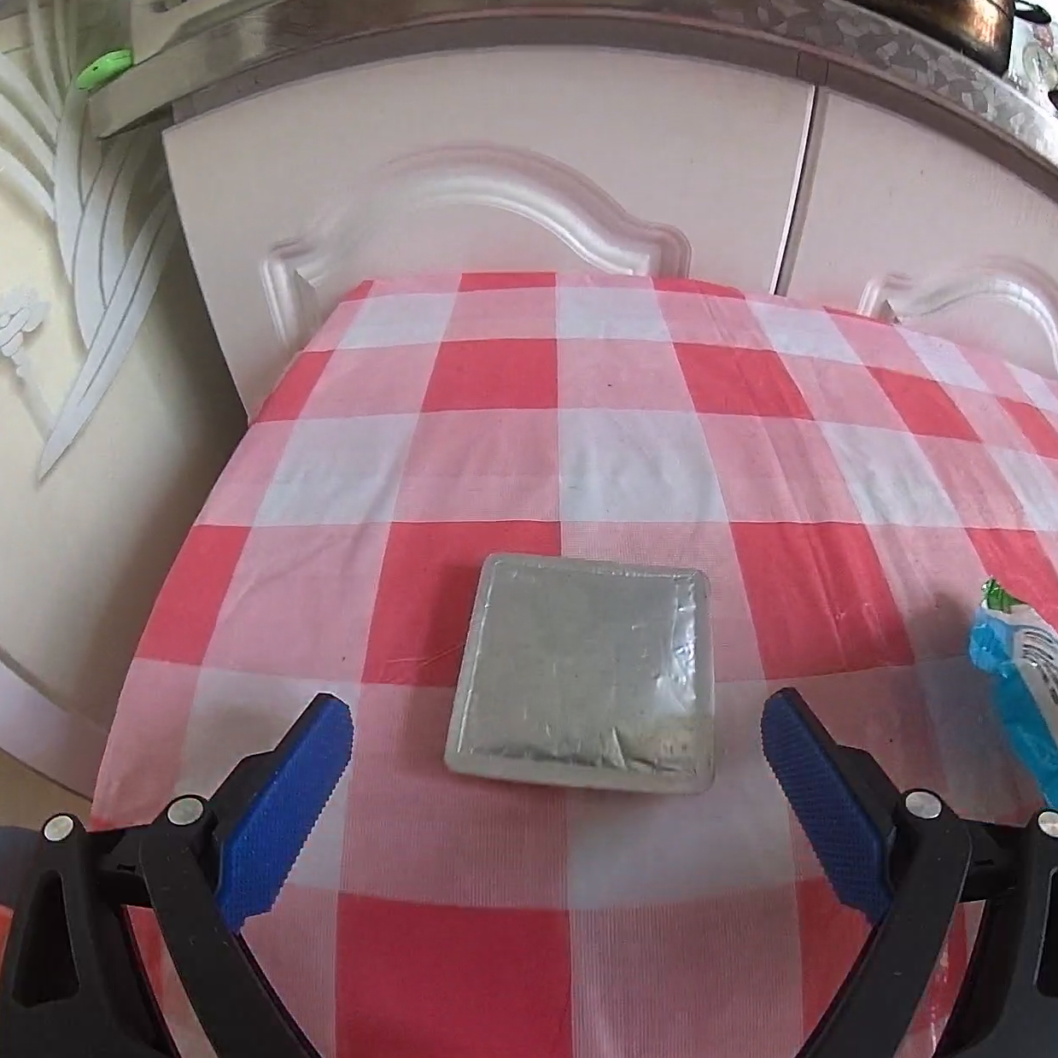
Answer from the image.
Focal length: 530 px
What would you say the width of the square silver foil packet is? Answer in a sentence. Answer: For the square silver foil packet, the width is 0.064 m.
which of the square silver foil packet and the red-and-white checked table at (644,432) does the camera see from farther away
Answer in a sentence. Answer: In this photo, of the square silver foil packet and the red-and-white checked table, the more distant one is the red-and-white checked table.
